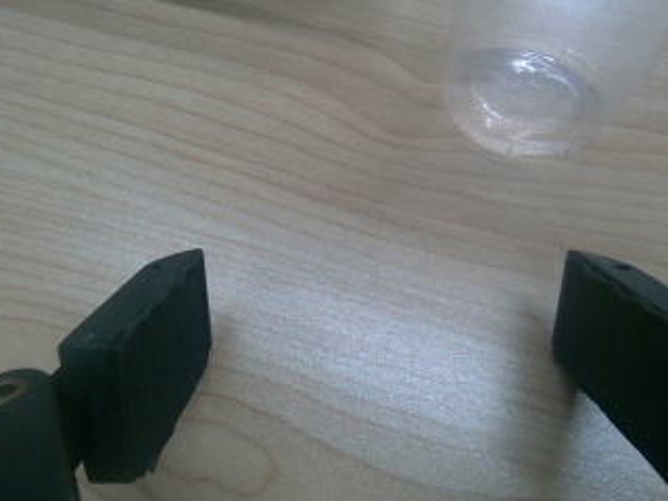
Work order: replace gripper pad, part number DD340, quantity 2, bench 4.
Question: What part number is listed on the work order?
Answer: DD340

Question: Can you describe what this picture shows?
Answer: A clear plastic-looking cup stands on a pale wood-grain surface, with two dark gripper fingers in the foreground.

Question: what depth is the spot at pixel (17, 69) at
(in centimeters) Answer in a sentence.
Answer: The estimated depth of the spot at pixel (17, 69) from the camera is 15.1 cm.

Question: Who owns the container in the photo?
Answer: I can't tell from the photo.

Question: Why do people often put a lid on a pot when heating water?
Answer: A lid keeps heat in, so the water boils sooner.

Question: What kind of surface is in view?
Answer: It is a light-coloured surface with a wood-grain pattern.

